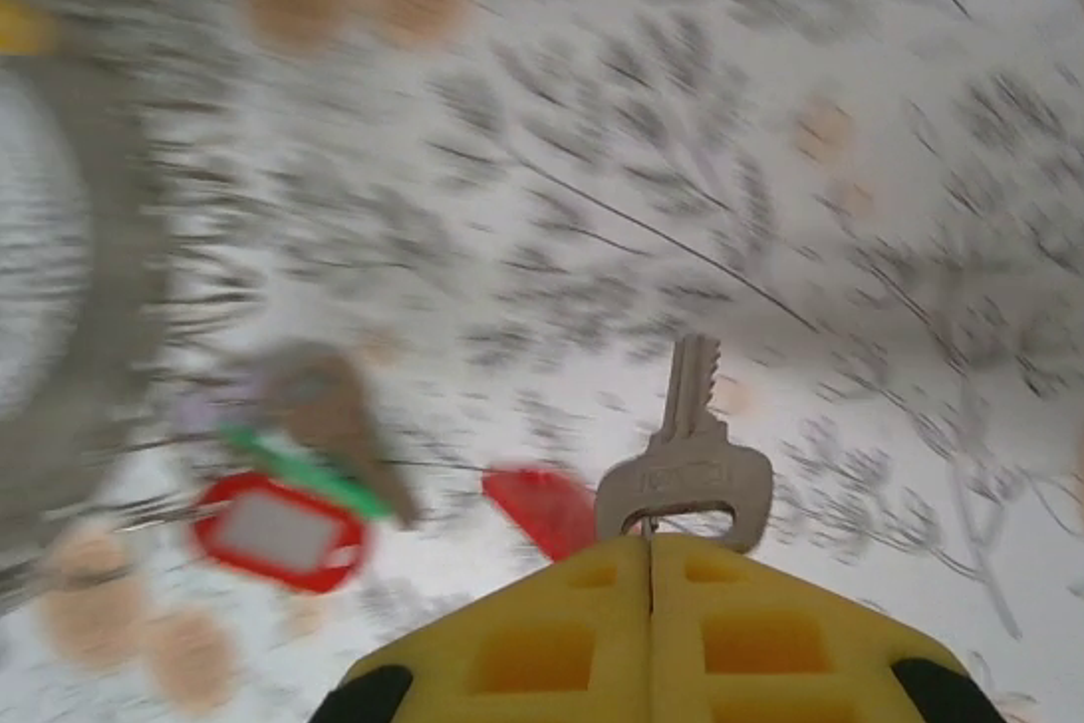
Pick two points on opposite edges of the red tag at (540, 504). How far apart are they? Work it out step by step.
Actual size ≈ 1.9 cm
Endpoints: (519, 526), (571, 474)
Size in the image = √((571 - 519)² + (526 - 474)²) = 74 px
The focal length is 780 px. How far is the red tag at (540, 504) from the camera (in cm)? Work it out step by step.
Depth = focal length · actual size / size in the image = 780 · 1.9 / 74 = 20.0 cm
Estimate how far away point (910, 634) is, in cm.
6.7
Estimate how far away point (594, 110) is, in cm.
20.2
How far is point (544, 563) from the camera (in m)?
0.195
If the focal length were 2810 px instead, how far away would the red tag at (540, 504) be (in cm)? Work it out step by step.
Depth = focal length · actual size / size in the image = 2810 · 1.9 / 74 = 72.1 cm
